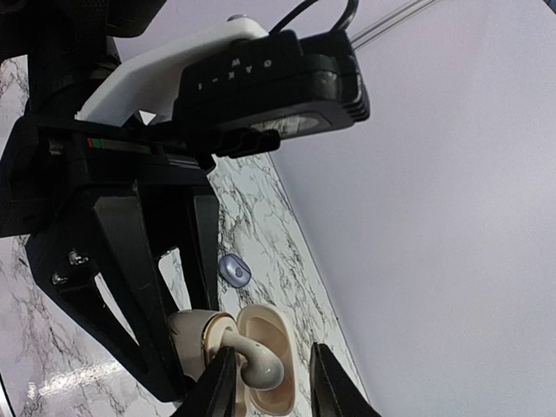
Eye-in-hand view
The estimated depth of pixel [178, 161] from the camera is 12.4 cm.
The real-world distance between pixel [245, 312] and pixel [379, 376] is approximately 77.4 cm.
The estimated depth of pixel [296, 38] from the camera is 6.3 cm.
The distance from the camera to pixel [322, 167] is 79.1 cm.
